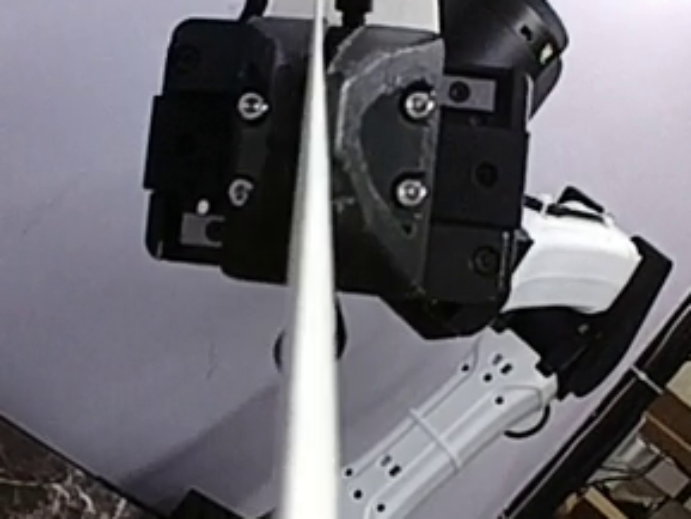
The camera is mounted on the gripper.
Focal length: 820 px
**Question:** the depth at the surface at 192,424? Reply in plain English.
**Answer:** Estimated at 74.9 centimeters.

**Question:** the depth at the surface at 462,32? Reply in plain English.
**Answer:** Estimated at 28.8 centimeters.

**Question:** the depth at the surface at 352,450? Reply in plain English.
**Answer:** Estimated at 77.6 centimeters.

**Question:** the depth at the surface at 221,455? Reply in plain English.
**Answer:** Estimated at 76.0 centimeters.

